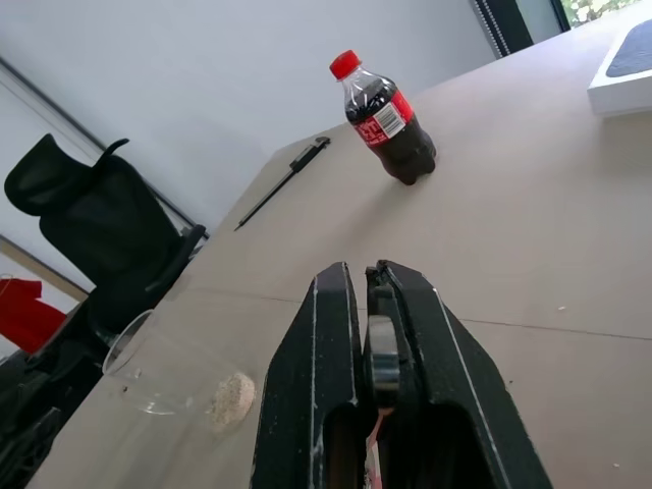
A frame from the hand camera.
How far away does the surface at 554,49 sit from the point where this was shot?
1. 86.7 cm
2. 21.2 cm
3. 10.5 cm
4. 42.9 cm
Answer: 4.
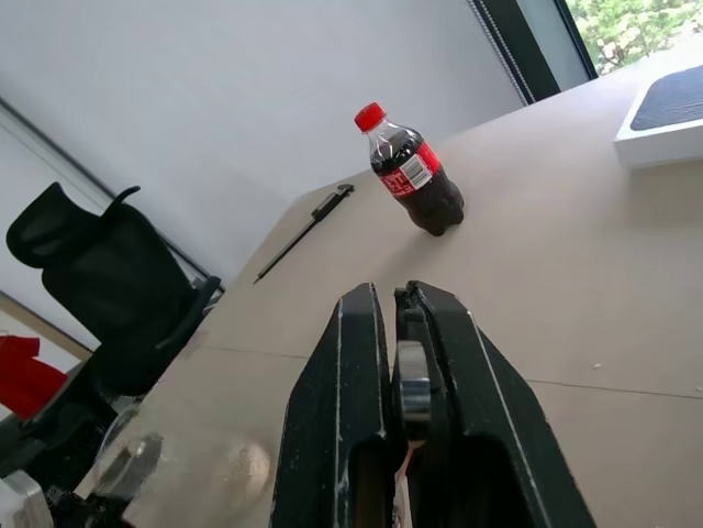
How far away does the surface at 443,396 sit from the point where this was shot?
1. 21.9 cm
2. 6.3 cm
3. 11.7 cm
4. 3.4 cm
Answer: 2.
